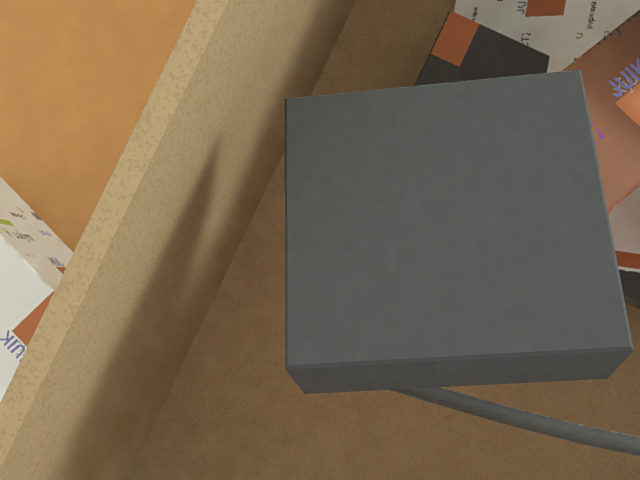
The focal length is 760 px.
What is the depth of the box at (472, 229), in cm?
19.0
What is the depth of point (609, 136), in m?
0.243
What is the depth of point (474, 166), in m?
0.198
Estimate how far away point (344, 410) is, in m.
0.380
